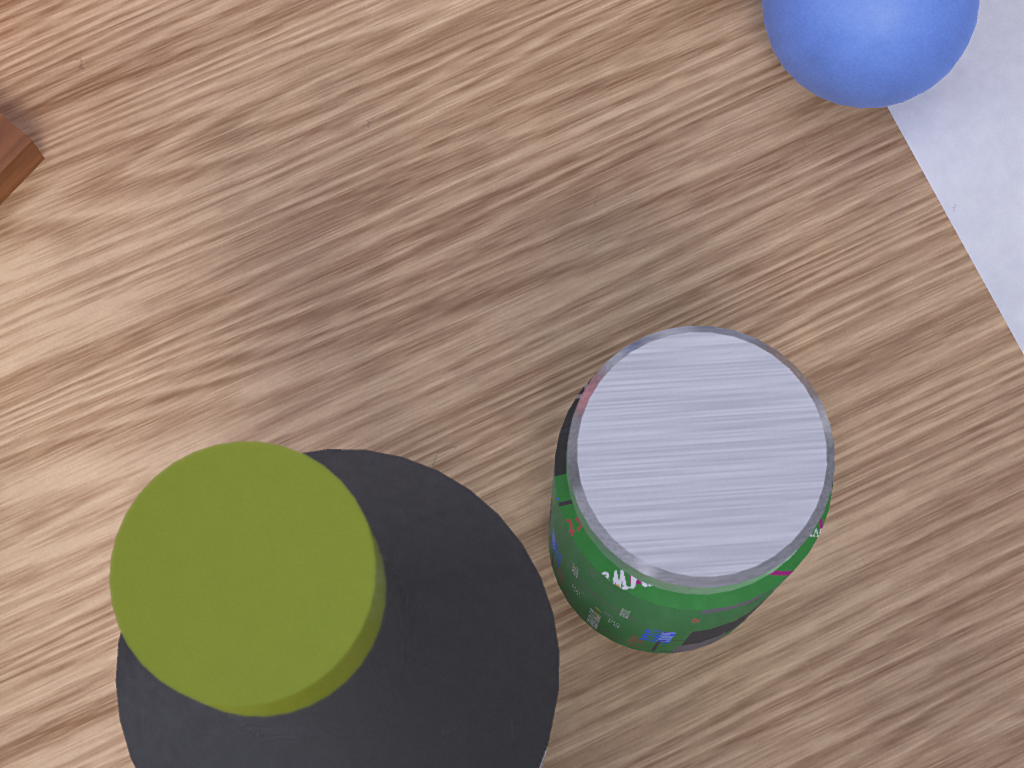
Operator: Distance of the bottle at (318, 622) from the lens? (Unit: mm)
Robot: Close to 214 mm.
Operator: Tell me the distance from the viewpoint to the jar at (687, 487). (Unit: mm)
Robot: I'd estimate 400 mm.
Operator: What's the depth to the point at (662, 436)? (Unit: mm)
Robot: It's about 402 mm away.
Operator: What distance separates the point at (893, 58) from the camera? (Unit: mm)
Robot: 503 mm, roughly.
Operator: How much larger is the depth of the point at (468, 533) than that of the point at (191, 562)? (Unit: mm)
Robot: 99 mm behind.
Operator: What's the distance from my viewpoint to the point at (22, 26)? (Unit: mm)
Robot: Somewhere near 556 mm.
Operator: Is the point at (227, 464) farther from the camera than the point at (868, 578), or is it the other way around?
Robot: Farther: the point at (868, 578)
